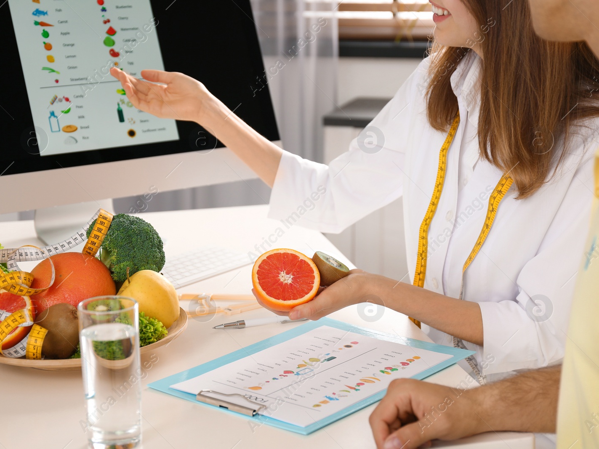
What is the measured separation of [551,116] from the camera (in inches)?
44.5

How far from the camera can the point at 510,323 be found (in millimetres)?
1058

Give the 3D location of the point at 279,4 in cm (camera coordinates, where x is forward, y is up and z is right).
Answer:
(272, 98, -9)

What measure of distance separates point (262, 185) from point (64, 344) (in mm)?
2082

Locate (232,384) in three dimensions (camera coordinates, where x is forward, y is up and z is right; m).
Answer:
(0.82, -0.22, -0.09)

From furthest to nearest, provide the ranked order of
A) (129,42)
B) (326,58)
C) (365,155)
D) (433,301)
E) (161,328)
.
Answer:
(326,58)
(365,155)
(129,42)
(433,301)
(161,328)

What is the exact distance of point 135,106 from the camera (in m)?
1.28

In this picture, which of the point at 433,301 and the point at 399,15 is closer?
the point at 433,301

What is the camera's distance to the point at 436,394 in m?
0.75

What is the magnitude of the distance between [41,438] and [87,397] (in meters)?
0.10

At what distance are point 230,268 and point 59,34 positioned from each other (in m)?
0.59

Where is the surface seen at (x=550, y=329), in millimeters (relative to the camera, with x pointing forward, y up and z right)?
(1039, -177, 423)

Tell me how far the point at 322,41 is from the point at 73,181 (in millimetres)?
1850

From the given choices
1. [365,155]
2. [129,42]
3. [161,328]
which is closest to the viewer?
[161,328]

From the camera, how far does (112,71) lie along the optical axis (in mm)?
1247

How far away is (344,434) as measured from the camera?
728 millimetres

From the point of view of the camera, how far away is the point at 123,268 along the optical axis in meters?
0.95

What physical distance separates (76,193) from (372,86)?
6.60 feet

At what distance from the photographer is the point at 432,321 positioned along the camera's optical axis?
1.08 meters

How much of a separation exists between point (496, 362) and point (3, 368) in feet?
2.61

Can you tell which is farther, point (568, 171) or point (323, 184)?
point (323, 184)

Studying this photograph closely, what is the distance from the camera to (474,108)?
50.7 inches
